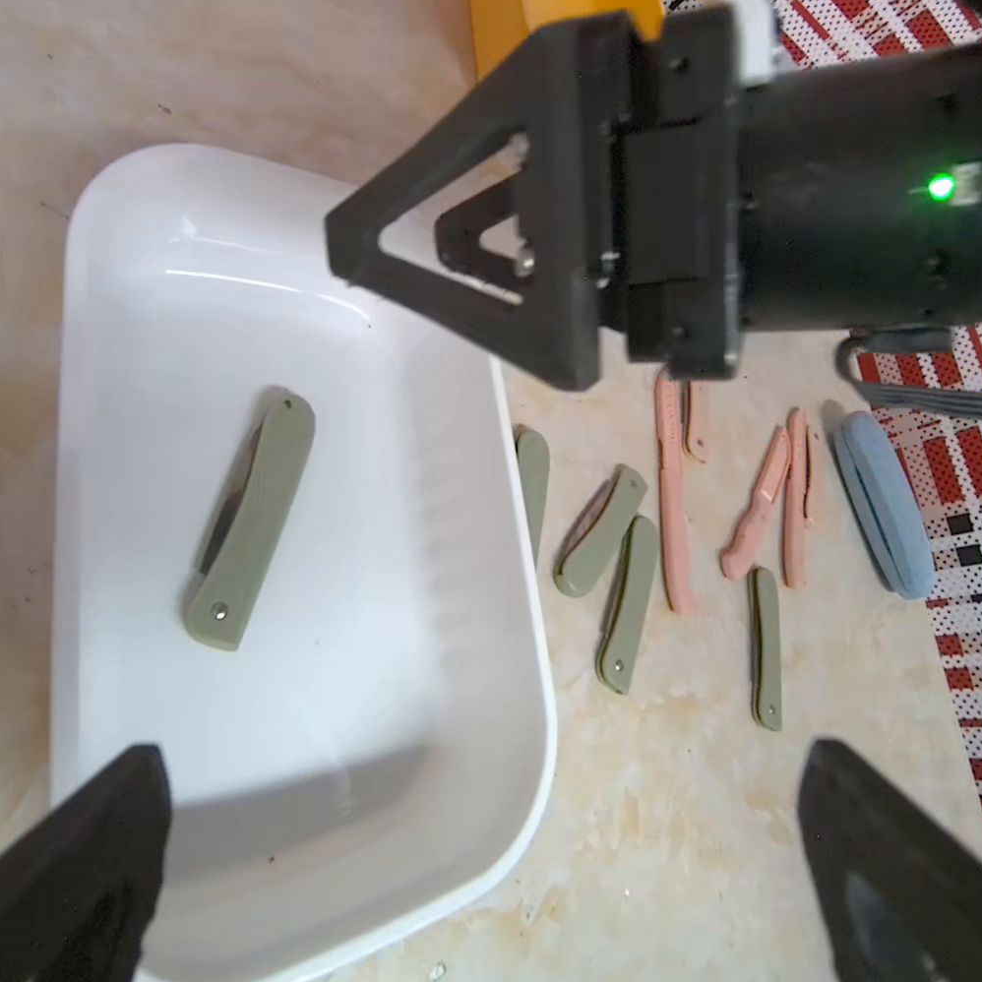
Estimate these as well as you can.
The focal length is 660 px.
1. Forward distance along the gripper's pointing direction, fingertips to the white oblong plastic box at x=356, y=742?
11.9 centimeters.
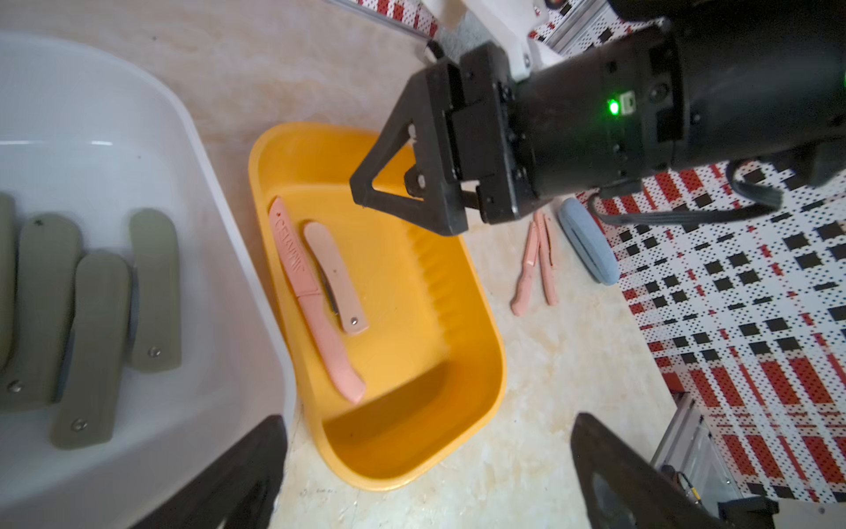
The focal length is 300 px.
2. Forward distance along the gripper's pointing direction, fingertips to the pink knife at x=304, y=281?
14.6 centimeters.
